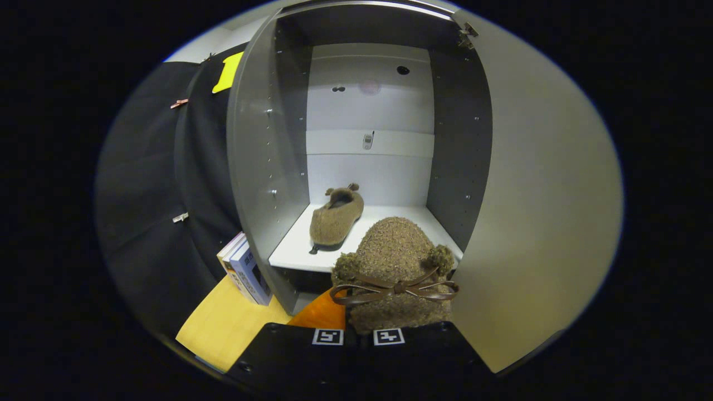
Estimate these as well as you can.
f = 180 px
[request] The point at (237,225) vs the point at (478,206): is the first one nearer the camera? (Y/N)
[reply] N
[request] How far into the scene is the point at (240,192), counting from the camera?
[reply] 20.5 cm
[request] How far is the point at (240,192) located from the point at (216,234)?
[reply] 76.4 cm
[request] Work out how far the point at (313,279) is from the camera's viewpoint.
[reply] 45.2 cm
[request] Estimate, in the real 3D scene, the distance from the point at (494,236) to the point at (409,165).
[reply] 33.2 cm
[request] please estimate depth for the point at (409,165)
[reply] 47.0 cm
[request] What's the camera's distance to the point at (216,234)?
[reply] 69.6 cm
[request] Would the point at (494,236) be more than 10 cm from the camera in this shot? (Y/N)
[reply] Y
